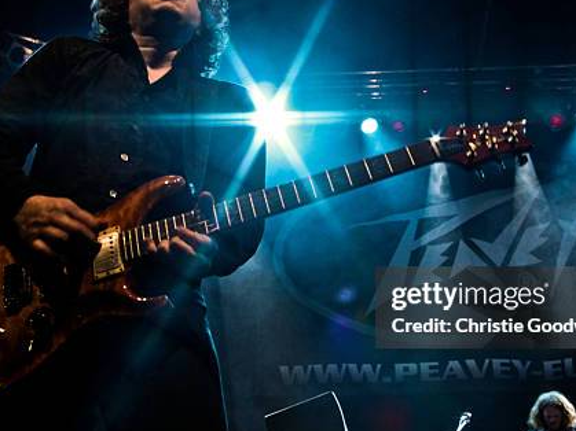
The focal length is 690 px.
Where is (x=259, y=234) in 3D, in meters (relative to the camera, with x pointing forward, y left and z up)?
(2.17, 0.09, -0.06)

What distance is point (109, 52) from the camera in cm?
236

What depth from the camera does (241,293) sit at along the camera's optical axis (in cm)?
804

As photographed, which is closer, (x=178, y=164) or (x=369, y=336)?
(x=178, y=164)

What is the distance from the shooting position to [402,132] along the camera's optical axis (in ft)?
26.6

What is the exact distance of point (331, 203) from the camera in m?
8.17

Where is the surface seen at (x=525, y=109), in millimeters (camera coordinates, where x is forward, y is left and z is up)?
(7885, -2752, 1233)

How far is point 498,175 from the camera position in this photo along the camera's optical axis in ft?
26.1

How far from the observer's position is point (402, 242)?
26.1 feet

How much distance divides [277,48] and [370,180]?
18.1 ft

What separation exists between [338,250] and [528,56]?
3.02 meters

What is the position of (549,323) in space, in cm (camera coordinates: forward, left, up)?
(754, -289, -119)

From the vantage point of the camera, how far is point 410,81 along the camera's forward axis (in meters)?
7.73

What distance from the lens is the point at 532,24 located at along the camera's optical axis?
22.7ft

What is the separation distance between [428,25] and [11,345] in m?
6.00

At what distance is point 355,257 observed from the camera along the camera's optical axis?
26.1 ft

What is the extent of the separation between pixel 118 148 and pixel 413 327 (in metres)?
6.05

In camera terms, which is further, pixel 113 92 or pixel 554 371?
pixel 554 371

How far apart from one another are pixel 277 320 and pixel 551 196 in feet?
11.6

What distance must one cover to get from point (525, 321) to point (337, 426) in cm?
424

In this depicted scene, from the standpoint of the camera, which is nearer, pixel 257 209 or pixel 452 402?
pixel 257 209
